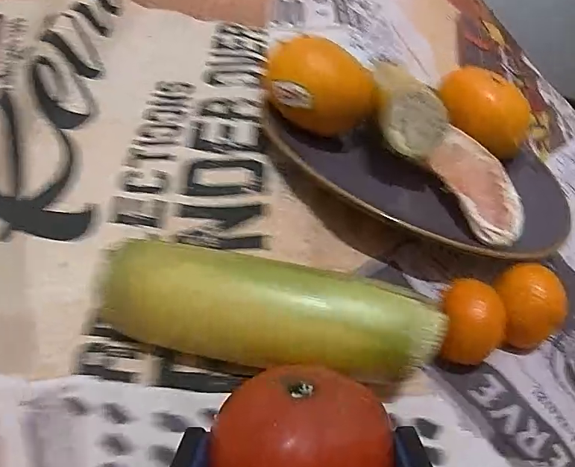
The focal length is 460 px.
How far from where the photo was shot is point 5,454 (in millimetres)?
116

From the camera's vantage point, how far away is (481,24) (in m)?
0.47

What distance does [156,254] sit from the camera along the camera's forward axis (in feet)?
0.49

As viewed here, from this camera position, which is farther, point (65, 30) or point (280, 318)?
point (65, 30)

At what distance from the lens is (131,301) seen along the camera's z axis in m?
0.14

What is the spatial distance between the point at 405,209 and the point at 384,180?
0.087 ft

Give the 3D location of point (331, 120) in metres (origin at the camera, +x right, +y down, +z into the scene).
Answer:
(0.022, -0.060, 0.236)

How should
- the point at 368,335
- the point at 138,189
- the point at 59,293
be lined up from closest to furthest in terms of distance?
1. the point at 368,335
2. the point at 59,293
3. the point at 138,189

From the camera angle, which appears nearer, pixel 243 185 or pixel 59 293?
pixel 59 293

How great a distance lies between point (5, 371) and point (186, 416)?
0.234 feet

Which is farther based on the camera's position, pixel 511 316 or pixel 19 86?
pixel 19 86

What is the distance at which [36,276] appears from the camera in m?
0.17

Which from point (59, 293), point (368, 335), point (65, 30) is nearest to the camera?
point (368, 335)

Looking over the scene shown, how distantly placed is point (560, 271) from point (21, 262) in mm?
277

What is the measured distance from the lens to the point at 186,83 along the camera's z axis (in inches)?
11.35

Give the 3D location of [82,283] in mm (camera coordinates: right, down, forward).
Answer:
(-83, 18, 172)

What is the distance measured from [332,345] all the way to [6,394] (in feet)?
0.38

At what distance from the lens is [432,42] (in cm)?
40.0

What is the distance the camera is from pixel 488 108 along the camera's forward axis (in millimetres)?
261

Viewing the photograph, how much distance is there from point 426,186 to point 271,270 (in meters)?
0.14

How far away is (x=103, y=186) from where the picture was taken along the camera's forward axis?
208 millimetres

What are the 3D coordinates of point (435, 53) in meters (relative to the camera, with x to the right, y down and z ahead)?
(0.134, -0.173, 0.390)

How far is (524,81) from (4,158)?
459 mm
